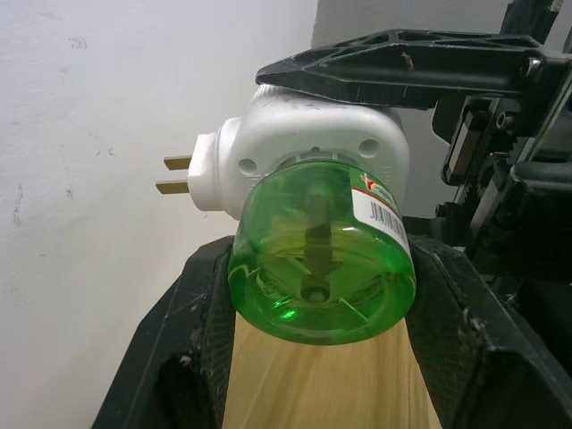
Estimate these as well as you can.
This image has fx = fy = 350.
The green liquid bottle at (323,268) — depth?
1. 0.7 inches
2. 1.5 inches
3. 2.9 inches
4. 5.9 inches
3

Looking at this photo, what's the depth of pixel (492,37)?
1. 0.8 inches
2. 3.6 inches
3. 1.7 inches
4. 7.5 inches
2

Checking: how far is pixel (207,30) from my camera right now?
1. 7.7 inches
2. 11.4 inches
3. 5.2 inches
2

Pixel (119,129) is how far from the green liquid bottle at (323,268)?
1. 10.8 inches
2. 7.5 inches
2

Which of these two is further from the camera: pixel (317,83), pixel (119,129)?
1. pixel (317,83)
2. pixel (119,129)
2

